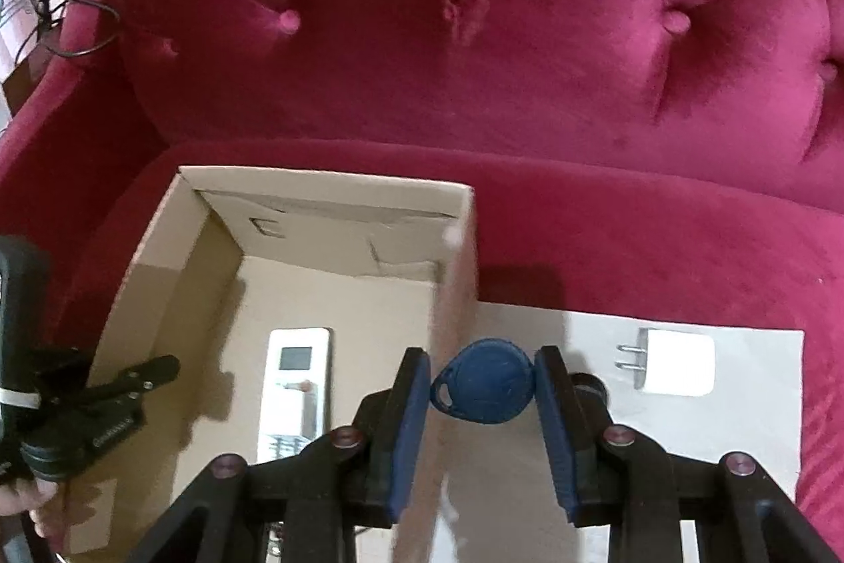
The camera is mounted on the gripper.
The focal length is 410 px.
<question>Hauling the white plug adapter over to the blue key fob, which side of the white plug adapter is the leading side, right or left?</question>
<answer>left</answer>
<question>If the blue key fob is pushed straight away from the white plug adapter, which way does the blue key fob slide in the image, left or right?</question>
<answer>left</answer>
